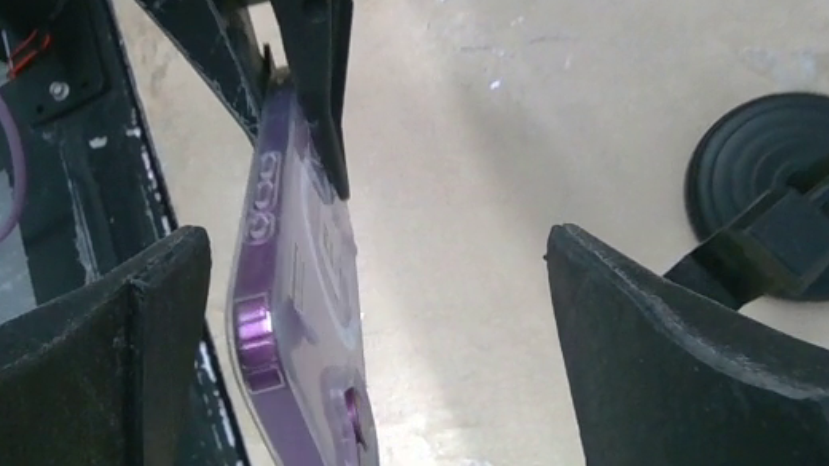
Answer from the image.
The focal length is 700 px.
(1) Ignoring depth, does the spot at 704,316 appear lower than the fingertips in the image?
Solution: yes
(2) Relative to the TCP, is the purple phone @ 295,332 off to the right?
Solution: no
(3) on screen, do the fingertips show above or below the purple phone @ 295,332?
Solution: above
